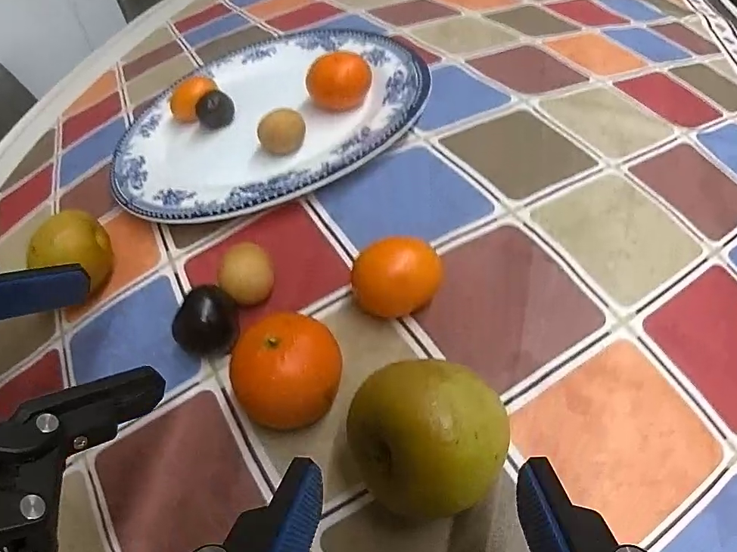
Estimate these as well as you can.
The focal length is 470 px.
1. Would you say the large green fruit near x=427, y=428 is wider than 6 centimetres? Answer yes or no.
No
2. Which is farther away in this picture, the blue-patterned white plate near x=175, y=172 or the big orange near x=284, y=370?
blue-patterned white plate
